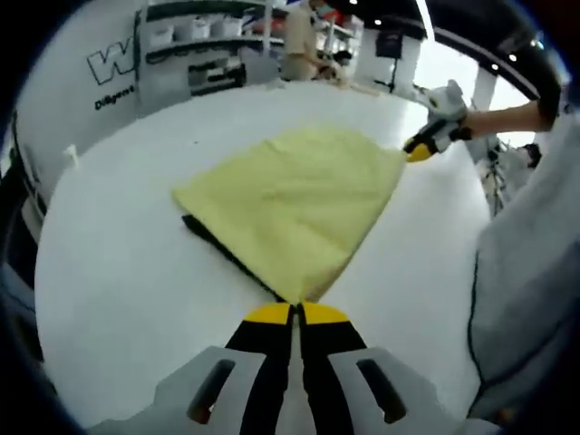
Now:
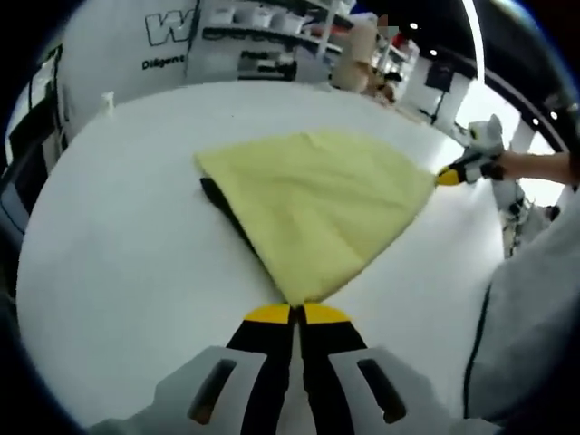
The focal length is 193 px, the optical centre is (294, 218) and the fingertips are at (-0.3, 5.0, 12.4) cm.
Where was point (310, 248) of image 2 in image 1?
[295, 254]
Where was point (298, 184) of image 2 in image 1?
[271, 195]
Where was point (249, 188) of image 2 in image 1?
[228, 212]
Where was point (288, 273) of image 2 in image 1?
[281, 281]
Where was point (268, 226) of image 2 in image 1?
[253, 244]
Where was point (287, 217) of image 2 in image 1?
[268, 231]
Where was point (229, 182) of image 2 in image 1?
[208, 212]
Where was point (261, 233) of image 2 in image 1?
[249, 253]
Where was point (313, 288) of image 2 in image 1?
[306, 288]
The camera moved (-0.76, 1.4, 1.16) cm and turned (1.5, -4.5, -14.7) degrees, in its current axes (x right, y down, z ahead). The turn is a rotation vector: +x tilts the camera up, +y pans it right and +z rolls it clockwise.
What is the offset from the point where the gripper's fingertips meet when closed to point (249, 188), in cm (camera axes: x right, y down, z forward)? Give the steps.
Match in image 1: (228, 212)
Lens distortion: small
With the camera's turn undone = (228, 212) rotated by (-1.5, 4.5, 14.7) degrees = (247, 203)
Shift in y = 203 − 188 = 15 px
Pixels from centre = 203 − 218 = -15 px
Depth = (focal length × move down − pixels from centre × move ahead) ÷ shift = (193 × 1.4 − (-15) × 1.16) ÷ 15 = (270.2 − (-17.4)) ÷ 15 = 287.6 ÷ 15 = 19.2 cm
Right of the camera ≈ -4.6 cm
Down from the camera ≈ -3.1 cm
From the fingertips = (right, down, depth) − fingertips = (-4.6, -3.1, 19.2) − (-0.3, 5.0, 12.4) = (-4.3, -8.1, 6.8) cm
Would the fingertips close on that exact spot? no
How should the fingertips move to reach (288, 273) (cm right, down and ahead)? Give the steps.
Match in image 1: (281, 281)
Lens distortion: too large to triangulate
Estimated depth ≈ 13.5 cm
Right of the camera ≈ -0.4 cm
Down from the camera ≈ 4.0 cm
From the fingertips = (right, down, depth) − fingertips = (-0.4, 4.0, 13.5) − (-0.3, 5.0, 12.4) = (-0.1, -1.0, 1.1) cm
Would the fingertips close on that exact spot? maybe
